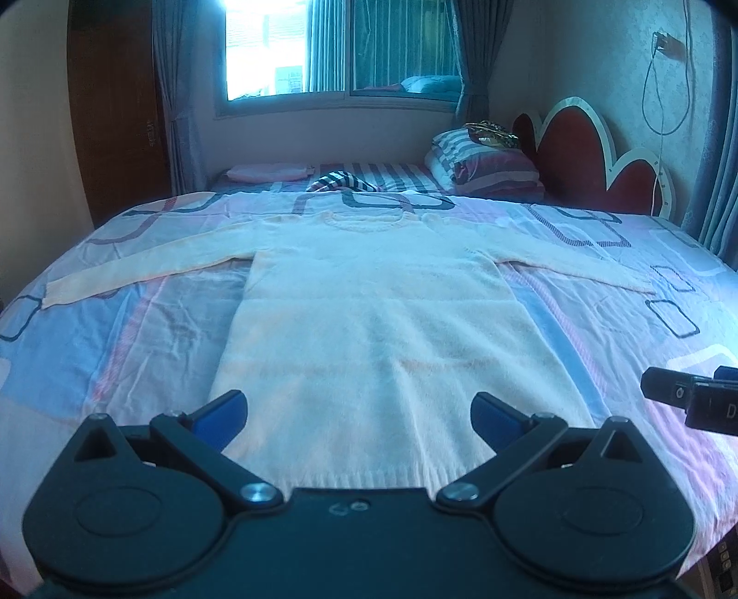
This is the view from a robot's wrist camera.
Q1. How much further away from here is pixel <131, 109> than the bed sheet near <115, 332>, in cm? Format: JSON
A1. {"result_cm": 127.8}

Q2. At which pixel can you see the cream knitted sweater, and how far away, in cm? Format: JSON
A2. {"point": [378, 332], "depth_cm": 37.9}

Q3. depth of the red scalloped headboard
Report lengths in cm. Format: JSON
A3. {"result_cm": 124.8}

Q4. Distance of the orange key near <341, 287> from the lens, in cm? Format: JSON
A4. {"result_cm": null}

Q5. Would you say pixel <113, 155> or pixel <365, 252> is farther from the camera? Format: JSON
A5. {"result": "pixel <113, 155>"}

